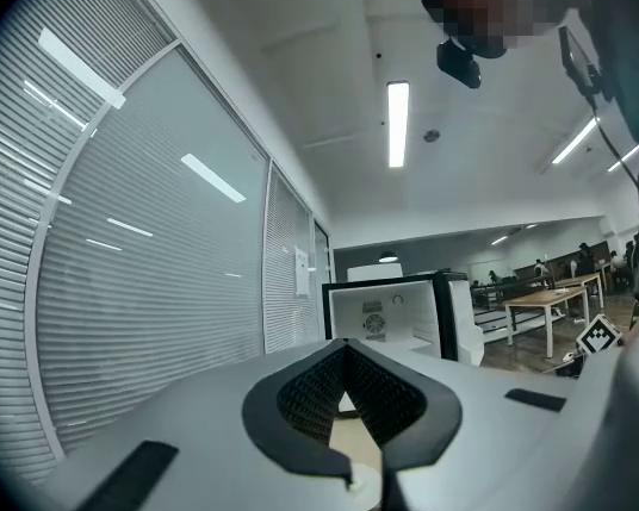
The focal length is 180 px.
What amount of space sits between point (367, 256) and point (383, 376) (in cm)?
404.1

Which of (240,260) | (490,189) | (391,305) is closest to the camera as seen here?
(391,305)

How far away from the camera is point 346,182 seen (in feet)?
11.467

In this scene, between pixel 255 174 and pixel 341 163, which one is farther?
pixel 341 163

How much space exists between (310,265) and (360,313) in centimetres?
145.0

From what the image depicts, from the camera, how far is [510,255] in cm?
306.1

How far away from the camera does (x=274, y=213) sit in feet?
5.125

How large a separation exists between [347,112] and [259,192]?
6.305ft

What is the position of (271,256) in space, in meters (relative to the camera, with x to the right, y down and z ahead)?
(-0.378, 0.010, 1.408)

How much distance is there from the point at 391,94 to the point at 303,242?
5.932ft

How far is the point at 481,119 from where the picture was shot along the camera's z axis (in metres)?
1.793

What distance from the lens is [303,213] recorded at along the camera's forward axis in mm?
2279

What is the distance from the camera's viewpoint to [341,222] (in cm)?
343.4

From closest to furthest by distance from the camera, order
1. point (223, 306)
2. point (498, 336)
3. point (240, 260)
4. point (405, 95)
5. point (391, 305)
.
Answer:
point (391, 305), point (223, 306), point (240, 260), point (405, 95), point (498, 336)

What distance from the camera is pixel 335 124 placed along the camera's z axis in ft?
7.669

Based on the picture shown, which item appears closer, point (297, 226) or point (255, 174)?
point (255, 174)

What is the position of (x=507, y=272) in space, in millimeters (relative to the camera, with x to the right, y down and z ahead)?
(4503, 440, 3025)

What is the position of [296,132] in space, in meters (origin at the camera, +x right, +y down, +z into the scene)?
(-0.363, -1.722, 2.260)

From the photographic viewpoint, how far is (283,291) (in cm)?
148.7

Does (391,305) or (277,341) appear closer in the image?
(391,305)

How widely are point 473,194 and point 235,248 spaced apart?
4.201m

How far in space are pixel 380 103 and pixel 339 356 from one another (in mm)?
2960

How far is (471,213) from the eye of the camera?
9.042 feet
